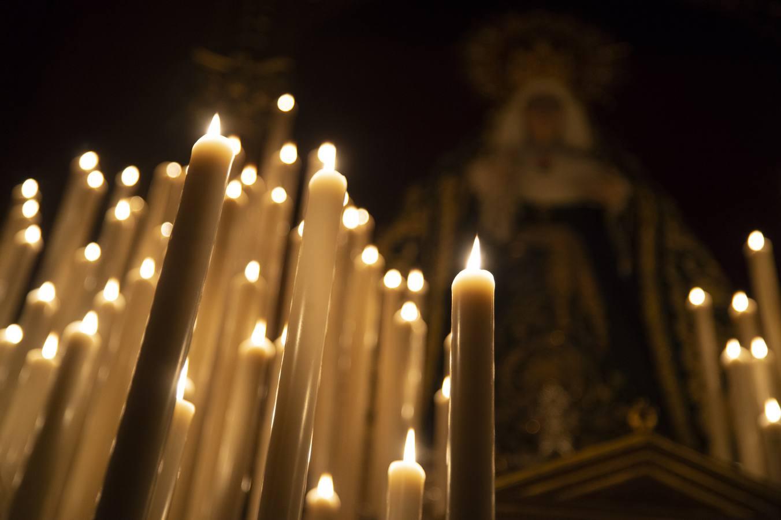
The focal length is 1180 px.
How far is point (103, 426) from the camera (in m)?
1.34
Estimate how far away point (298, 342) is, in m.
1.08
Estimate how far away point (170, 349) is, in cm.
100.0
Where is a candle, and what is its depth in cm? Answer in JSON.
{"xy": [303, 353], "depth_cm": 107.6}
